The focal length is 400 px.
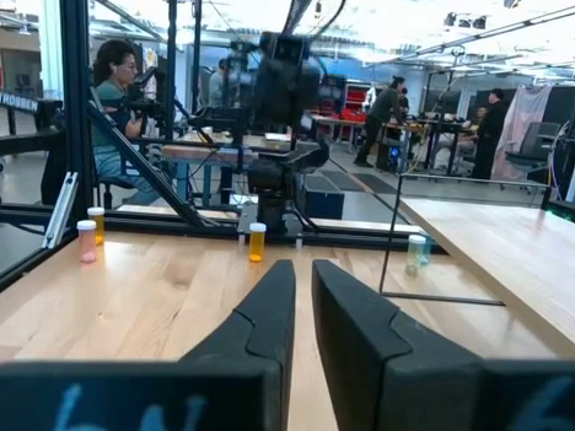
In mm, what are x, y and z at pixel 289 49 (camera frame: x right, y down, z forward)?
(2, -234, 554)

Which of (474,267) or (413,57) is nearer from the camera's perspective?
(474,267)

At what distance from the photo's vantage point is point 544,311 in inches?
9.92

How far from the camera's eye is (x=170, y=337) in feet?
1.42

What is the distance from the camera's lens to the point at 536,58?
15.640 ft

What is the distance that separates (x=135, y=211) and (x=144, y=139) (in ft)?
5.36

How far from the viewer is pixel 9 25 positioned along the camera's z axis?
11.671 ft

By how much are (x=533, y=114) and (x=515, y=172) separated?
704 millimetres

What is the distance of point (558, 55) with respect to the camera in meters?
4.75

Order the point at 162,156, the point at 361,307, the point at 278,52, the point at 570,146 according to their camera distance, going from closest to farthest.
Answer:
the point at 361,307 < the point at 278,52 < the point at 162,156 < the point at 570,146

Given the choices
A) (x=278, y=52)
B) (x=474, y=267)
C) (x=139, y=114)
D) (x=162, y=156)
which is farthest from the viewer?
(x=139, y=114)

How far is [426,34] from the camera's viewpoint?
15.115 ft

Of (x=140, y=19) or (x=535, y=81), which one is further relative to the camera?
(x=535, y=81)

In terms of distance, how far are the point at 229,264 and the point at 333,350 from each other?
0.57m

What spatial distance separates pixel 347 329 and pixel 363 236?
0.74 metres

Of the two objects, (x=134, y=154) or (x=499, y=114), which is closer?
(x=134, y=154)

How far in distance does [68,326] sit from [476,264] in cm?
42.5

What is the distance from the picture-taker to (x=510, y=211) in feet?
1.72

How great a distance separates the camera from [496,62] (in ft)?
15.62

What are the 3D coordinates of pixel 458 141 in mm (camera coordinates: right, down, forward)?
(2111, -911, 4944)

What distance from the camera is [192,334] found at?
0.44 m

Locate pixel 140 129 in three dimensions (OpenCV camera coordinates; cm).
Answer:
(-92.5, -54.1, 242.9)

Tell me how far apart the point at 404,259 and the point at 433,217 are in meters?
0.31
